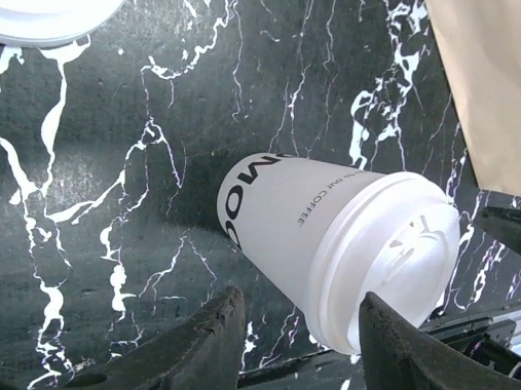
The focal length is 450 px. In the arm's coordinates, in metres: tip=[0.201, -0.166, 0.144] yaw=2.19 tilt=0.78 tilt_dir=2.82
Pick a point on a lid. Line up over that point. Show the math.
Lid: at (34, 18)
Going straight down, the gripper lands at: (152, 191)
Error right in the image: about -0.044 m
Error up in the image: about 0.083 m
Image right, in the arm's axes = (cos(yaw), sin(yaw)) = (cos(2.19), sin(2.19)) = (-0.580, 0.814)
Image up, in the arm's axes = (-sin(yaw), cos(yaw)) = (-0.814, -0.580)
Move = error right * image right + error up * image up = -0.044 * (-0.580, 0.814) + 0.083 * (-0.814, -0.580) = (-0.042, -0.084) m
Goal = tip + move = (0.201, -0.166) + (-0.042, -0.084) = (0.159, -0.250) m
Distance to move = sqrt((-0.042)^2 + (-0.084)^2) = 0.094 m
Lined up already (within 0.02 m)? 0.094 >= 0.02, so no
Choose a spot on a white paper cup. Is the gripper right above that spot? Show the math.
White paper cup: at (345, 232)
Going straight down, the gripper lands at: (152, 191)
Error right in the image: about 0.035 m
Error up in the image: about 0.007 m, ignoring height (the point only appears below the landing spot because of the viewpoint)
Image right, in the arm's axes = (cos(yaw), sin(yaw)) = (cos(2.19), sin(2.19)) = (-0.580, 0.814)
Image up, in the arm's axes = (-sin(yaw), cos(yaw)) = (-0.814, -0.580)
Move = error right * image right + error up * image up = 0.035 * (-0.580, 0.814) + 0.007 * (-0.814, -0.580) = (-0.026, 0.024) m
Goal = tip + move = (0.201, -0.166) + (-0.026, 0.024) = (0.175, -0.142) m
Distance to move = sqrt((-0.026)^2 + 0.024^2) = 0.035 m
Lined up (within 0.02 m)? 0.035 >= 0.02, so no
